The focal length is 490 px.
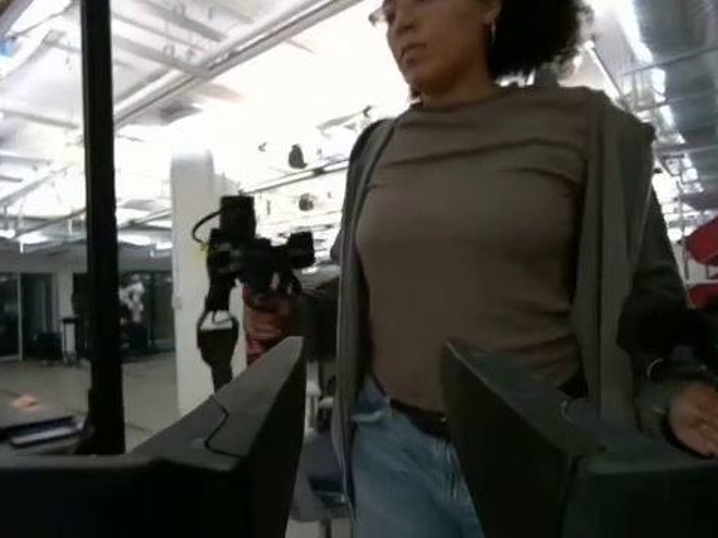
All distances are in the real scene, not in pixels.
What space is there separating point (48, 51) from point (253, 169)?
1.749m

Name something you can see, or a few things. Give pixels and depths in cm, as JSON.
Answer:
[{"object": "person", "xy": [489, 224], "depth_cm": 63.8}]

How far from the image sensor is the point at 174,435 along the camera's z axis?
0.202 ft

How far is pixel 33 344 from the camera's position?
4015mm

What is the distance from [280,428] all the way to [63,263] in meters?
4.926

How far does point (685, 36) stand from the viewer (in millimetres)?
3258

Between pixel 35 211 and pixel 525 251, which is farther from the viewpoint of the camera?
pixel 35 211

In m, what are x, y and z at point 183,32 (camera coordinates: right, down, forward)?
(-1.108, -1.492, 2.980)

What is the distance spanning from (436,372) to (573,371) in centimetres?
17.7

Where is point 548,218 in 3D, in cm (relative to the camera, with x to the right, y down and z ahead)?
(23.8, -6.3, 62.7)

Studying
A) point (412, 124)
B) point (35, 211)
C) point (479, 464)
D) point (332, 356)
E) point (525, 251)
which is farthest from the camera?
point (35, 211)

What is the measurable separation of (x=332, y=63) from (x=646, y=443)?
3.693m

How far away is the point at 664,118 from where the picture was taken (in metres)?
3.859

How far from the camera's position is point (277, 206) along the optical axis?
4385mm

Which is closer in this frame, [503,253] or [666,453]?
[666,453]

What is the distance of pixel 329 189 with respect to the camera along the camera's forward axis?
173.32 inches

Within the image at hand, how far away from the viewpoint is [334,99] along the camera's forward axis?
381.8cm

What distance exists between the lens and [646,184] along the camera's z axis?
0.633 meters
